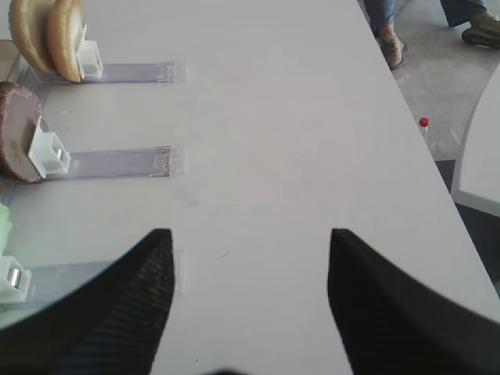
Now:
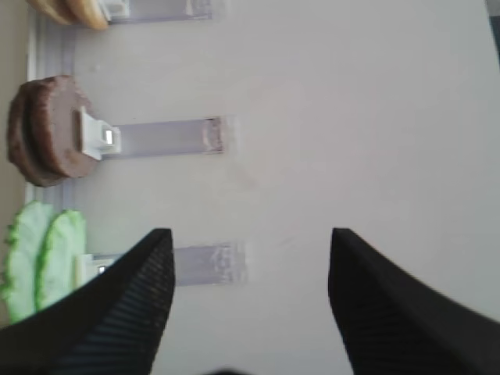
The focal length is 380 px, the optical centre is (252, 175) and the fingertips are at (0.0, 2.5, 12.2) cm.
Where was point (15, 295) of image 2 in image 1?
out of view
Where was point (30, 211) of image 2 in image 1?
out of view
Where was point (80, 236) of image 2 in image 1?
[1, 235]
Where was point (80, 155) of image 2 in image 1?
[26, 158]
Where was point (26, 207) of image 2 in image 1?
out of view
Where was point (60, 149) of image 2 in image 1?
[8, 136]
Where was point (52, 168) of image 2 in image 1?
out of view
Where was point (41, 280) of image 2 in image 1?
out of view
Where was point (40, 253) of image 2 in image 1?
out of view
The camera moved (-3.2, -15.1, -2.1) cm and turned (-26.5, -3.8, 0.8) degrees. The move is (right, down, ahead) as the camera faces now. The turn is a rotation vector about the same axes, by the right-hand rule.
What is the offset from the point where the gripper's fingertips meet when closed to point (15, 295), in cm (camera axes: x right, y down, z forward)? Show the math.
In image 1: out of view, so can't triangulate
Depth ~ 23.5 cm
Right of the camera ~ -14.4 cm
Down from the camera ~ 7.4 cm
From the fingertips = (right, down, depth) - fingertips = (-14.4, 7.4, 23.5) - (0.0, 2.5, 12.2) = (-14.4, 4.9, 11.3) cm
If I closed now, would that point be between the fingertips? no
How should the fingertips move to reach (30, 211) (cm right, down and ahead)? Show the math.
In image 1: out of view, so can't triangulate
Depth ~ 26.9 cm
Right of the camera ~ -15.5 cm
Down from the camera ~ 2.5 cm
From the fingertips = (right, down, depth) - fingertips = (-15.5, 2.5, 26.9) - (0.0, 2.5, 12.2) = (-15.5, 0.0, 14.7) cm
If I closed now, would that point be between the fingertips? no
